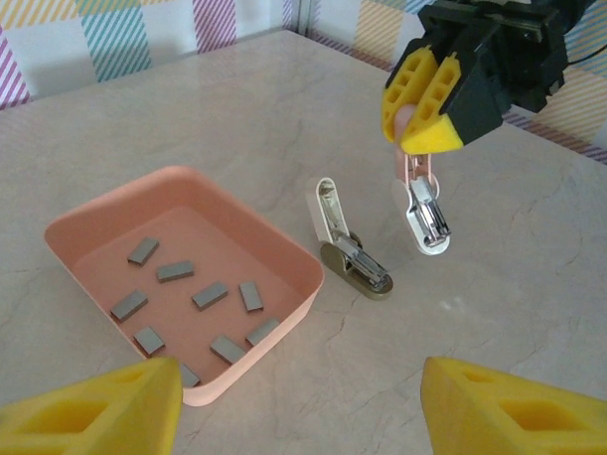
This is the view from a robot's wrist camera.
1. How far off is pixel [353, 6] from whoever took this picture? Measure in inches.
28.4
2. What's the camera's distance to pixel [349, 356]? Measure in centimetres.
28.1
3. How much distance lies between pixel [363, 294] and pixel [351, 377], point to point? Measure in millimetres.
73
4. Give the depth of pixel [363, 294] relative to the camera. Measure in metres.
0.322
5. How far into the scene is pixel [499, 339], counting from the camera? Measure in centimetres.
30.5
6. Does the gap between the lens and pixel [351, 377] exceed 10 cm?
Yes
